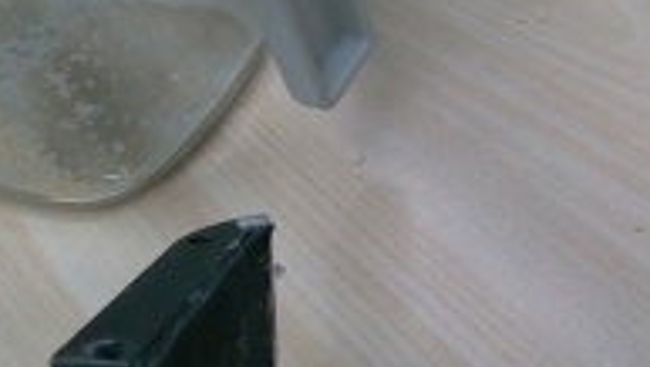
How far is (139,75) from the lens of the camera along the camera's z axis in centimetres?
15.1

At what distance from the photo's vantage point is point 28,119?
0.479 ft

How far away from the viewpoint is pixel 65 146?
0.498ft

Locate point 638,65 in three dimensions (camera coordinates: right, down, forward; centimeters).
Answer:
(7.0, -2.7, 15.6)

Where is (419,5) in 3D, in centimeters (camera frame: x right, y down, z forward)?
(2.4, -4.5, 18.5)

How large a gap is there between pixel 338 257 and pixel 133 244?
0.141 ft

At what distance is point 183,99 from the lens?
162mm

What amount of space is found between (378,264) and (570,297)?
37mm

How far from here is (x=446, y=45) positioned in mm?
174

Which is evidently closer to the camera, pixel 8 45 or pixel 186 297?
pixel 186 297

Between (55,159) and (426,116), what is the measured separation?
0.245ft

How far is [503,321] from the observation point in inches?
4.95

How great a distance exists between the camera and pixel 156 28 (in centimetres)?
15.0

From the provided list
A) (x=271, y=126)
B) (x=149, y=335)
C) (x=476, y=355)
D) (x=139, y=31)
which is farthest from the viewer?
(x=271, y=126)

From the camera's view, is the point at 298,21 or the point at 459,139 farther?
the point at 459,139

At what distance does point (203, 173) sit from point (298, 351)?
5.0cm

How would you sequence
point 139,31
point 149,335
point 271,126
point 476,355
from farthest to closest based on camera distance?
point 271,126
point 139,31
point 476,355
point 149,335

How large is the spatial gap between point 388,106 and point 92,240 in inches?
2.67

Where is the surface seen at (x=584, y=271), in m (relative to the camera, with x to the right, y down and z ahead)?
(0.047, 0.016, 0.128)

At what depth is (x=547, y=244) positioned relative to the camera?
133mm

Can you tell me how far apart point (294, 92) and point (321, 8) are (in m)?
0.016

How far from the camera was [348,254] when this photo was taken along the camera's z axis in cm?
14.3

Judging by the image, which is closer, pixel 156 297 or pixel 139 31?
pixel 156 297
